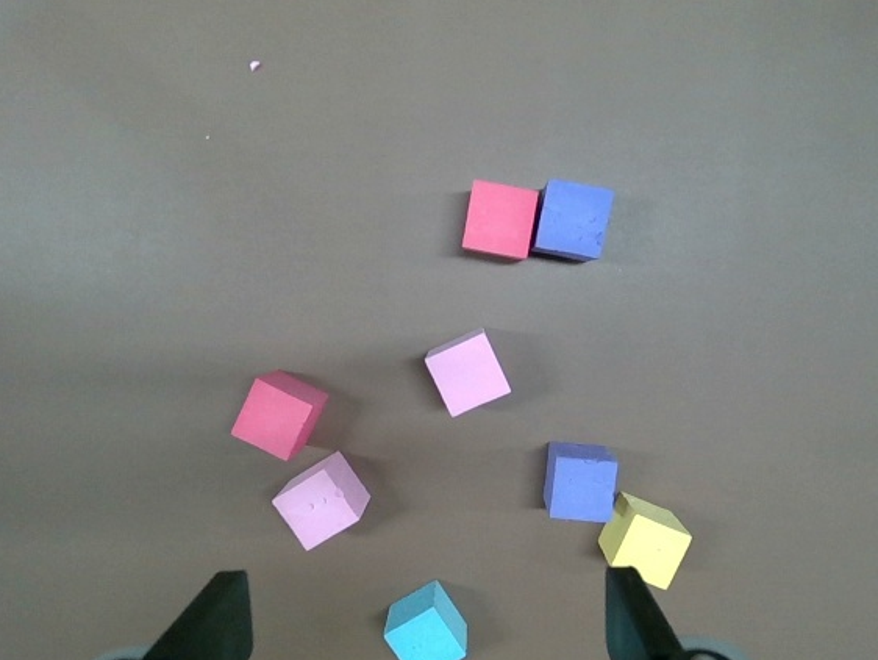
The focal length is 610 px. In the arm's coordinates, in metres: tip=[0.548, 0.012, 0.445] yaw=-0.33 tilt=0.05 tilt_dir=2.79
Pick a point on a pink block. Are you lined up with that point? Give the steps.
Pink block: pixel (466, 373)
Going straight down, the gripper lands at: (472, 373)
Offset right in the picture ≈ -0.005 m
Offset up in the picture ≈ 0.000 m
Picture right, in the arm's axes = (cos(yaw), sin(yaw)) = (cos(-0.33), sin(-0.33)) = (0.946, -0.324)
Picture up, in the arm's axes = (-sin(yaw), cos(yaw)) = (0.324, 0.946)
Move = offset right * picture right + offset up * picture up = -0.005 * (0.946, -0.324) + 0.000 * (0.324, 0.946) = (-0.005, 0.002) m
Goal = tip + move = (0.548, 0.012) + (-0.005, 0.002) = (0.543, 0.014) m
Length of the move = sqrt((-0.005)^2 + 0.002^2) = 0.005 m
Lined up (within 0.02 m)? 0.005 < 0.02, so yes
